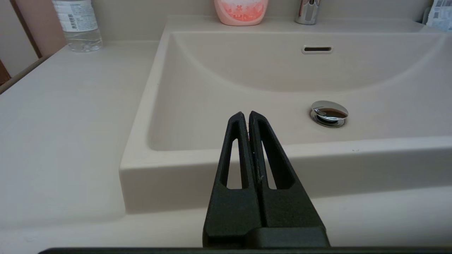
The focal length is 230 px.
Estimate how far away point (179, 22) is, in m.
0.467
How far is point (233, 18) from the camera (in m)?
0.449
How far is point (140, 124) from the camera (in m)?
0.184
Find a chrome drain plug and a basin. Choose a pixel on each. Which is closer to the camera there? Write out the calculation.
Chrome drain plug: at (329, 113), depth: about 41.6 cm
Basin: at (247, 88), depth: about 46.9 cm
Comparison: 41.6 < 46.9
Answer: chrome drain plug
